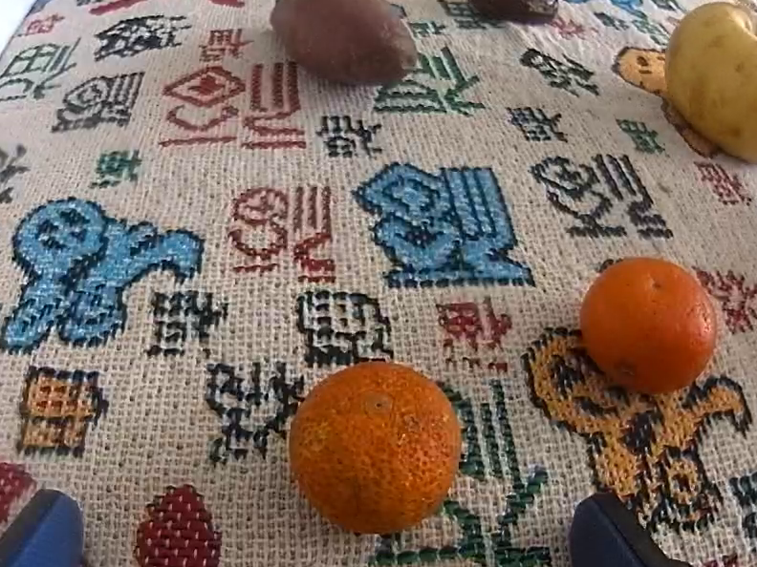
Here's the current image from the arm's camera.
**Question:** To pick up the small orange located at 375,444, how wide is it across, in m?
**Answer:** 0.030 m wide.

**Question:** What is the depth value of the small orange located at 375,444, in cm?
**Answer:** 9.7 cm, roughly.

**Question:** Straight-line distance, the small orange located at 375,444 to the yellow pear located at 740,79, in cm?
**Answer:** Somewhere around 19.0 cm.

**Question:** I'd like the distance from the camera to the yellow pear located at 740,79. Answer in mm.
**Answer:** That's 159 mm.

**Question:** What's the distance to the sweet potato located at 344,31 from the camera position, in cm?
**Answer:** Maybe 18.0 cm.

